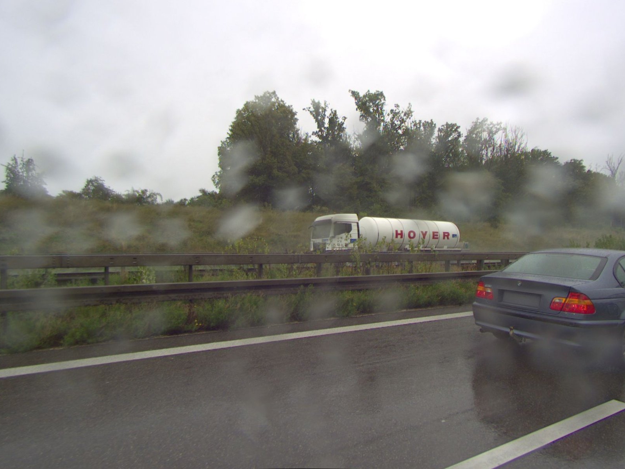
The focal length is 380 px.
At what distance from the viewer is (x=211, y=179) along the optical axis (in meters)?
62.8

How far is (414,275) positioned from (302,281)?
3093mm

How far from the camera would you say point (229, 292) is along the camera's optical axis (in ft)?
22.3

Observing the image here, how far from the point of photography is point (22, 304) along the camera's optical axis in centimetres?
528

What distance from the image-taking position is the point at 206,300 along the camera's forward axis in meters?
7.03

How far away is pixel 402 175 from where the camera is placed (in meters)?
79.0

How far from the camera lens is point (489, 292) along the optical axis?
490cm

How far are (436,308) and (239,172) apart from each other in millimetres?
51412

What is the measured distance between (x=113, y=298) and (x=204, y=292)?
1377mm

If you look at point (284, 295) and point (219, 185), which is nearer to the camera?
point (284, 295)

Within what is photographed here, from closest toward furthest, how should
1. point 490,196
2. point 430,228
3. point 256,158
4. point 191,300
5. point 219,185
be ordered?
point 191,300
point 430,228
point 256,158
point 219,185
point 490,196

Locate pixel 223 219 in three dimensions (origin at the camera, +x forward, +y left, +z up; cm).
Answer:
(3629, 846, 139)

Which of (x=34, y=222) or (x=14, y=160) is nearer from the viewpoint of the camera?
(x=34, y=222)

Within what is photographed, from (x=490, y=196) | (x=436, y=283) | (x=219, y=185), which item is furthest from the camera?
(x=490, y=196)

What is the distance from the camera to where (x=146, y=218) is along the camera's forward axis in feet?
108

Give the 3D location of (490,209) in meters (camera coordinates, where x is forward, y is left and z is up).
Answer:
(80.01, -36.74, 5.01)

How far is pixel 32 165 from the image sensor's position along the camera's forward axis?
53.2 metres

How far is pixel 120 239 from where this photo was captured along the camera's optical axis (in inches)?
1109

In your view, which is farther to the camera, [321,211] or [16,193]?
[321,211]

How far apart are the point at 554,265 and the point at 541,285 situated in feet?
0.86

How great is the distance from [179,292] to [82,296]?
1.40 m

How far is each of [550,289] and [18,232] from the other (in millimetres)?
31774

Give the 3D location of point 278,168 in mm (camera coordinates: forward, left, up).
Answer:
(57475, 5127, 9498)
